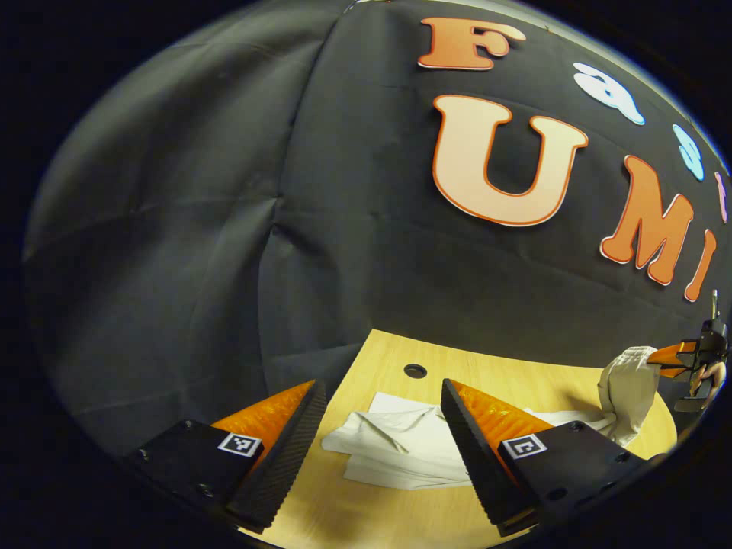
The distance from the camera to pixel (x=499, y=422) is 7.8 centimeters.
The distance from the camera to pixel (x=282, y=442) is 7.2 centimeters.
The distance from the camera to pixel (x=467, y=438) is 8.0 centimeters.
The distance from the camera to pixel (x=467, y=430) is 8.3 centimeters.
The distance from the camera to pixel (x=510, y=424) is 7.5 centimeters.
The distance from the camera to pixel (x=300, y=415) is 9.7 centimeters.
The estimated depth of pixel (x=303, y=420) from the camera is 9.8 centimeters.
